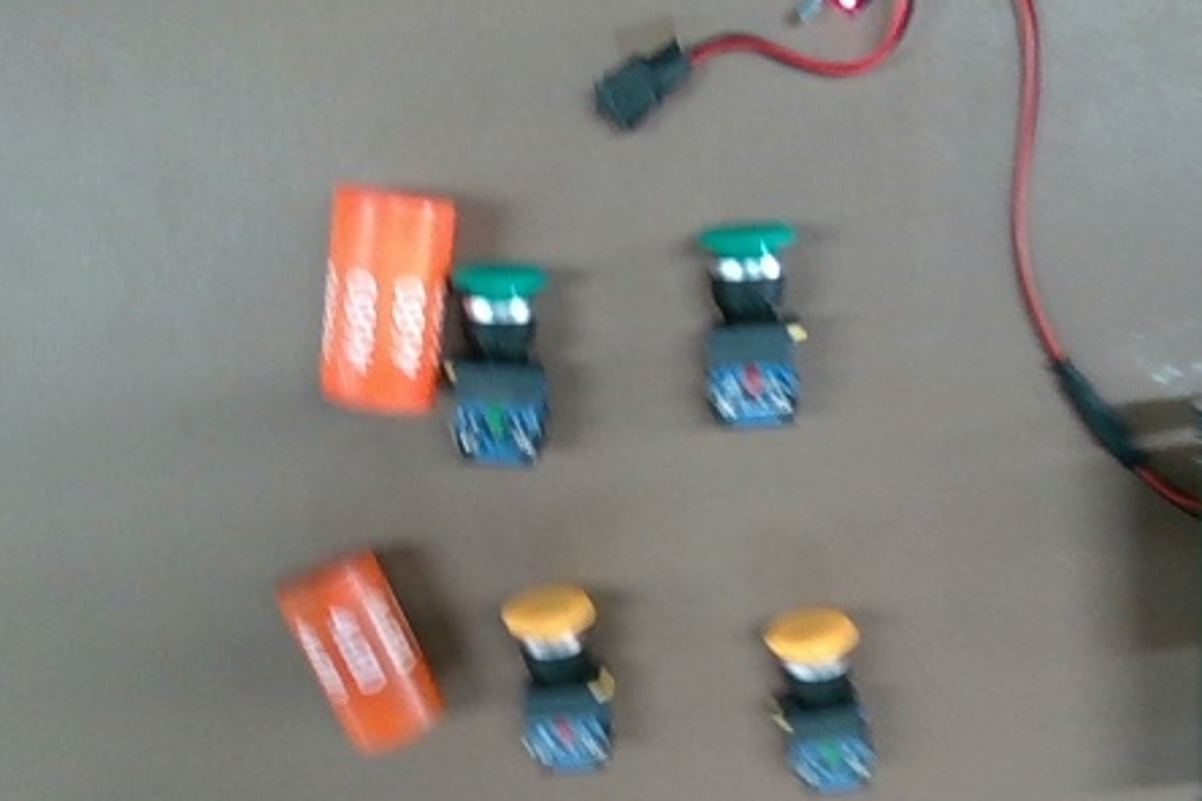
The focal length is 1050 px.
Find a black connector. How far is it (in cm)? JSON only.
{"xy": [645, 79], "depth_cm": 40.0}
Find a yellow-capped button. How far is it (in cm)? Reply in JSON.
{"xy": [818, 634], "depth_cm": 45.3}
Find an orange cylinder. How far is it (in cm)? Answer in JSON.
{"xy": [393, 236], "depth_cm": 39.6}
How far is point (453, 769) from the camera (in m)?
0.509
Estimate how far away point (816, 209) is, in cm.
42.5
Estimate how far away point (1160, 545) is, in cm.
46.3
